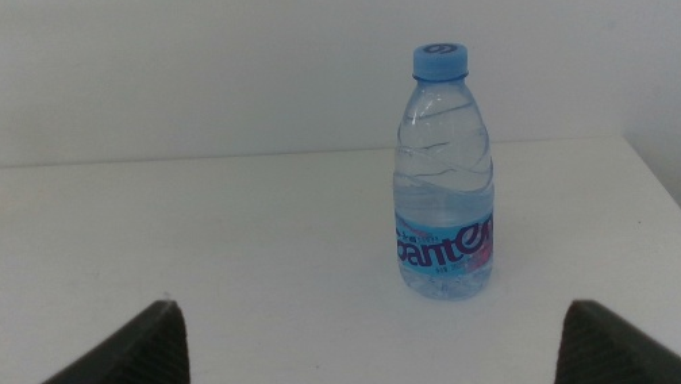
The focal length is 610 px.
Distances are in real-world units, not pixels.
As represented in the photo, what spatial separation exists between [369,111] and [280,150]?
0.341ft

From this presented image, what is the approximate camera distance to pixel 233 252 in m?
0.479

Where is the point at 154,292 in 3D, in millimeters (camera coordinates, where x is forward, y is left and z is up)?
(439, 134, -72)

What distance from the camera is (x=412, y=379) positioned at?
0.343m

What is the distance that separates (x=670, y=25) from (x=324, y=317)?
1.385ft

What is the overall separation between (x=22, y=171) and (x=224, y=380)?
44.1cm

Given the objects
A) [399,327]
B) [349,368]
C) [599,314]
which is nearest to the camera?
[599,314]

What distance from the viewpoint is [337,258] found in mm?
459

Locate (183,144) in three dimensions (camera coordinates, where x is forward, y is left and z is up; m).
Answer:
(0.648, 0.168, 0.051)

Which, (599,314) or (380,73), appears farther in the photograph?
(380,73)

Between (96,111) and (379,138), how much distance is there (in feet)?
0.972

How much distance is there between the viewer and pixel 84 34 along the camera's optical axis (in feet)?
1.963

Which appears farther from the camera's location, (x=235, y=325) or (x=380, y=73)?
(x=380, y=73)

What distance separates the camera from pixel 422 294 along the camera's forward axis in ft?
1.321

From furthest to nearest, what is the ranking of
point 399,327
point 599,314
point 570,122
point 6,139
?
point 6,139 → point 570,122 → point 399,327 → point 599,314

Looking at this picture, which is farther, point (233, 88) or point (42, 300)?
point (233, 88)

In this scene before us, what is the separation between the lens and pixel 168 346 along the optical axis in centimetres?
10.7

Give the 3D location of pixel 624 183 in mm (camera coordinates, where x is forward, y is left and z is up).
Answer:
(529, -244, 8)

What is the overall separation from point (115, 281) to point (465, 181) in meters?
0.269

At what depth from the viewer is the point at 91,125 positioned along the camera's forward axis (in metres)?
0.644

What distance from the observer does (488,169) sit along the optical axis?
0.374 m

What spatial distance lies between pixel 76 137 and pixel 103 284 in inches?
10.22

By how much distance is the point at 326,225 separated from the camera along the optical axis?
19.96 inches
